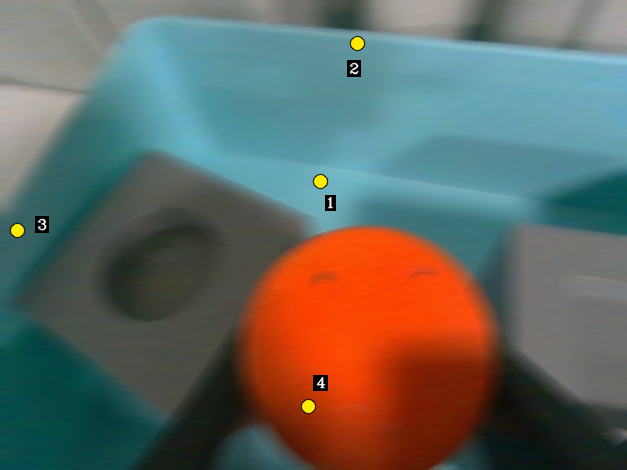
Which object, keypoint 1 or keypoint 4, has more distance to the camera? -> keypoint 1
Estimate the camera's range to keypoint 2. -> 21.3 cm
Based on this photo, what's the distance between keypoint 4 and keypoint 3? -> 16.3 cm
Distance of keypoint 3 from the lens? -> 18.0 cm
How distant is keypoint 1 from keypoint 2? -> 10.3 cm
